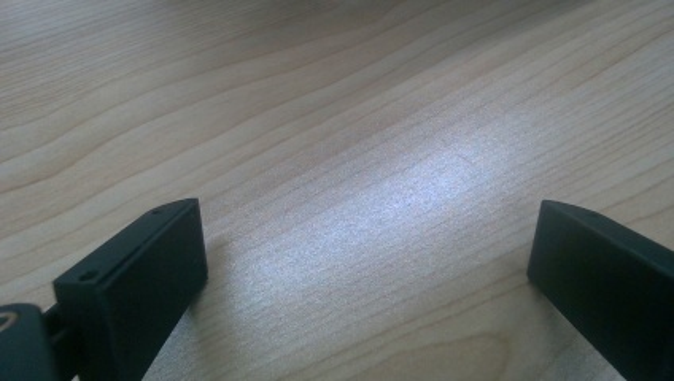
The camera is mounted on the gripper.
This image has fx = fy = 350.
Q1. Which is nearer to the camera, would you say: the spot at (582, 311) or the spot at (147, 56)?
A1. The spot at (582, 311).

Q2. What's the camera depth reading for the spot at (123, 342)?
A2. 6.1 cm.

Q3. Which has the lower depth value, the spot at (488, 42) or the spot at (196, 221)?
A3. The spot at (196, 221).

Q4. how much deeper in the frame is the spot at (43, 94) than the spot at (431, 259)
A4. 3.9 cm.

